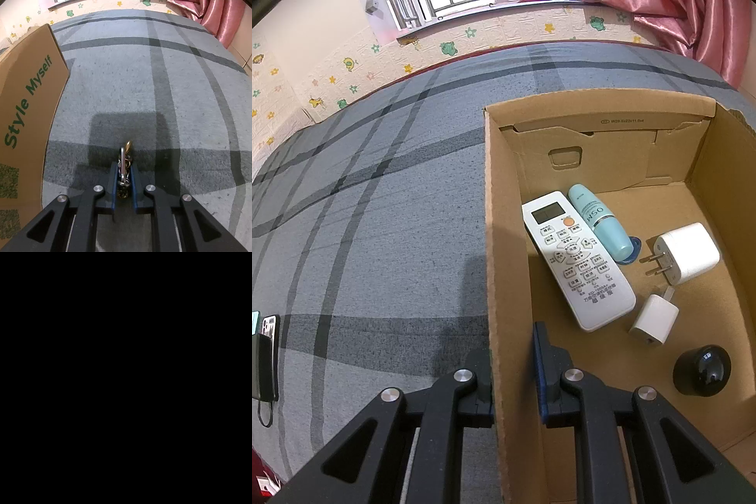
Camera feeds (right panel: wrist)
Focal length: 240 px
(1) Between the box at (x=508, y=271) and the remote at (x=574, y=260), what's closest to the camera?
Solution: box
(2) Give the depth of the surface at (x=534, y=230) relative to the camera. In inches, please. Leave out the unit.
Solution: 8.1
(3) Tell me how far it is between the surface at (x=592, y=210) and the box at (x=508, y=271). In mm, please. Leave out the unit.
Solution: 126
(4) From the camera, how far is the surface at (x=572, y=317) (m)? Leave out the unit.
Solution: 0.177
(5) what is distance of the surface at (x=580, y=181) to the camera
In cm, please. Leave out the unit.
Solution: 21.9
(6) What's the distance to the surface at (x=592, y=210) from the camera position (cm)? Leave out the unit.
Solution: 19.5
